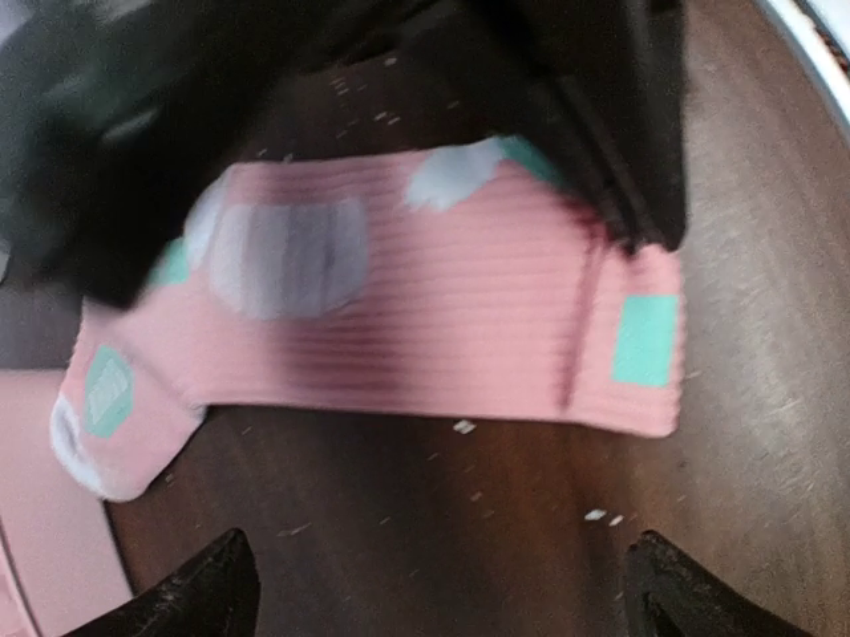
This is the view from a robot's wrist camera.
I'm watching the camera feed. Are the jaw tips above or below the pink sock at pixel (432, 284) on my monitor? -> below
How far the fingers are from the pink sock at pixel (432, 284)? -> 0.081 m
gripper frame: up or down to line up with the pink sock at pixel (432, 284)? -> up
